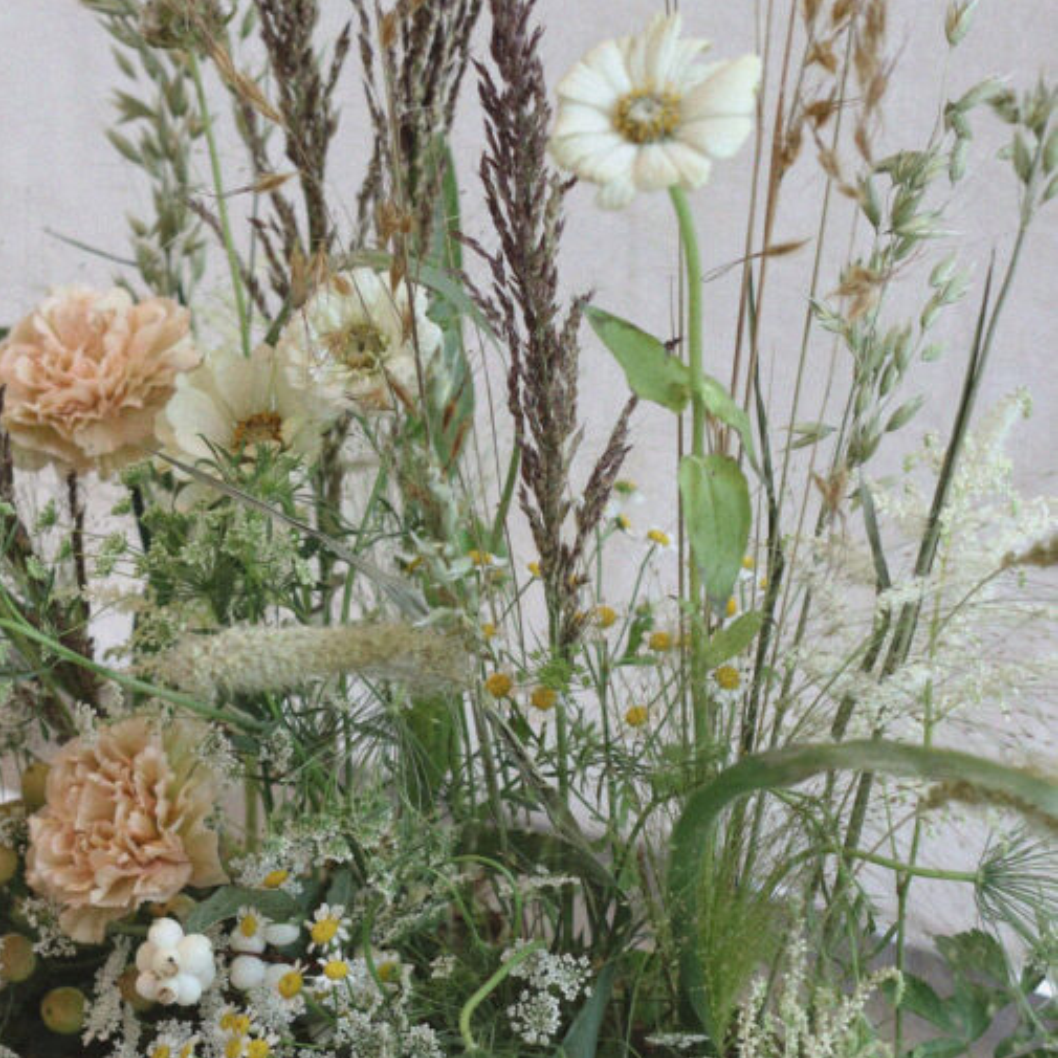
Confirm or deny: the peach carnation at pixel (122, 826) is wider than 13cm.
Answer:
No
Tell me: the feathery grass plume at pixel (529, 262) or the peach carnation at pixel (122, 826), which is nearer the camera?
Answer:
The feathery grass plume
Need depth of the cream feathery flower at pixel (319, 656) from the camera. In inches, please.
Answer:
36.7in
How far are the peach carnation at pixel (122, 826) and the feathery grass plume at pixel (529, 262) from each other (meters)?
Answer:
0.250m
